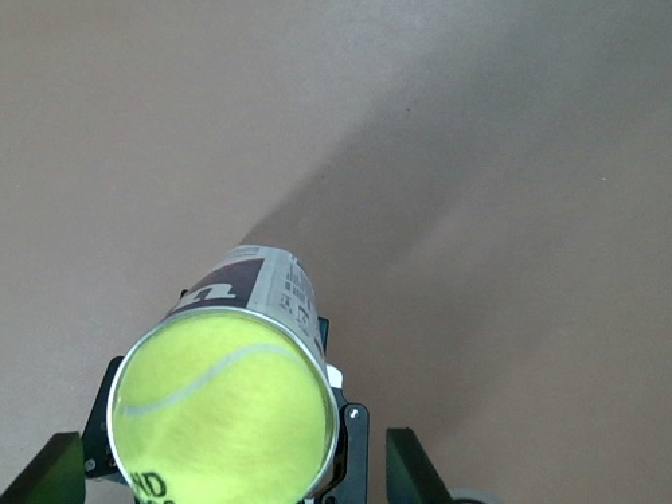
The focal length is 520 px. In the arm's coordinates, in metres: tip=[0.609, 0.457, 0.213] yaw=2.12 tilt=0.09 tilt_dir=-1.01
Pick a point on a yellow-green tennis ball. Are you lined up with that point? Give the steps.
Yellow-green tennis ball: pixel (221, 424)
Going straight down, the gripper lands at: (236, 440)
Offset right in the image ≈ -0.004 m
Offset up in the image ≈ 0.007 m
Image right, in the arm's axes = (cos(yaw), sin(yaw)) = (cos(2.12), sin(2.12)) = (-0.522, 0.853)
Image up, in the arm's axes = (-sin(yaw), cos(yaw)) = (-0.853, -0.522)
Move = offset right · image right + offset up · image up = -0.004 · (-0.522, 0.853) + 0.007 · (-0.853, -0.522) = (-0.004, -0.007) m
New position = tip + move = (0.609, 0.457) + (-0.004, -0.007) = (0.605, 0.450) m
Length of the move = √((-0.004)² + (-0.007)²) = 0.008 m
Lined up (within 0.02 m)? 0.008 < 0.02, so yes
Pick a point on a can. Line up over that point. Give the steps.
Can: pixel (260, 296)
Going straight down, the gripper lands at: (236, 440)
Offset right in the image ≈ 0.004 m
Offset up in the image ≈ 0.040 m
Image right, in the arm's axes = (cos(yaw), sin(yaw)) = (cos(2.12), sin(2.12)) = (-0.522, 0.853)
Image up, in the arm's axes = (-sin(yaw), cos(yaw)) = (-0.853, -0.522)
Move = offset right · image right + offset up · image up = 0.004 · (-0.522, 0.853) + 0.040 · (-0.853, -0.522) = (-0.036, -0.017) m
New position = tip + move = (0.609, 0.457) + (-0.036, -0.017) = (0.573, 0.440) m
Length of the move = √((-0.036)² + (-0.017)²) = 0.040 m
Lined up already (within 0.02 m)? 0.040 ≥ 0.02, so no
